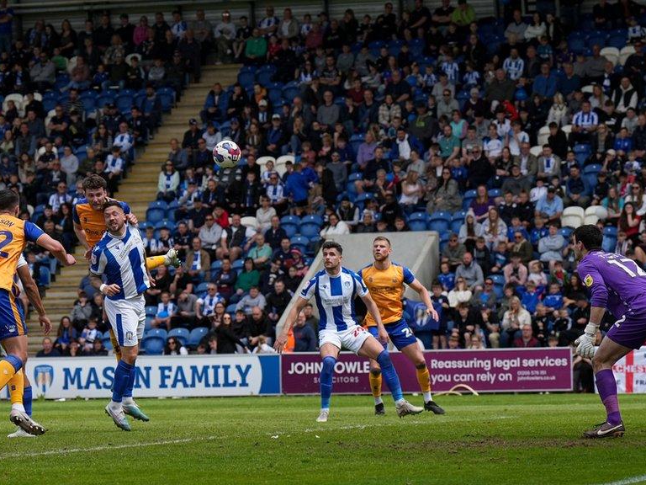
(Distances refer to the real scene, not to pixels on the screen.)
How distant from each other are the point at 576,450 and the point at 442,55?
80.6ft

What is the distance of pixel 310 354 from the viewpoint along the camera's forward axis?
83.2 feet

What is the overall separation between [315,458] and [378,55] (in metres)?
26.2

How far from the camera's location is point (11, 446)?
11.8m

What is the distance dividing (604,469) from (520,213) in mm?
19702

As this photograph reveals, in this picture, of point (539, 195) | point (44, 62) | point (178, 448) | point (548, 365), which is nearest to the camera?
point (178, 448)

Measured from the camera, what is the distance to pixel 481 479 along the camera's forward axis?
8.78m

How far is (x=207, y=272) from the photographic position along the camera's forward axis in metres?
30.4

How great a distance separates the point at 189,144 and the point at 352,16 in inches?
260

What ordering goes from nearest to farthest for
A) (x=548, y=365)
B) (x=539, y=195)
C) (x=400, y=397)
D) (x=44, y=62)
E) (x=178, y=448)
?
1. (x=178, y=448)
2. (x=400, y=397)
3. (x=548, y=365)
4. (x=539, y=195)
5. (x=44, y=62)

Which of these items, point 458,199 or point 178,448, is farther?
point 458,199

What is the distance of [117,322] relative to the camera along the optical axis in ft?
45.4

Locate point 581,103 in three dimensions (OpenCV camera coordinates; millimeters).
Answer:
(6677, -3573, 30440)

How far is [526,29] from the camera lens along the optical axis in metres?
34.0

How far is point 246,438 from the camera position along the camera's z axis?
493 inches

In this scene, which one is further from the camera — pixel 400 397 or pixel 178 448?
pixel 400 397

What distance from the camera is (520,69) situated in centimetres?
3286

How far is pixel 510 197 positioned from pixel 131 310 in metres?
16.5

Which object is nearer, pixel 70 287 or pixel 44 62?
pixel 70 287

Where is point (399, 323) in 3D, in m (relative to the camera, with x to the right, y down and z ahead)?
(1.12, 1.18, 17.18)

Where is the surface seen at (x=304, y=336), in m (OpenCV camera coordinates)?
(-0.40, 2.10, 26.60)

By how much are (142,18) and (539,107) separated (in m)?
14.8

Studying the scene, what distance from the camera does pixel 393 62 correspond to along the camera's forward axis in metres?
33.8
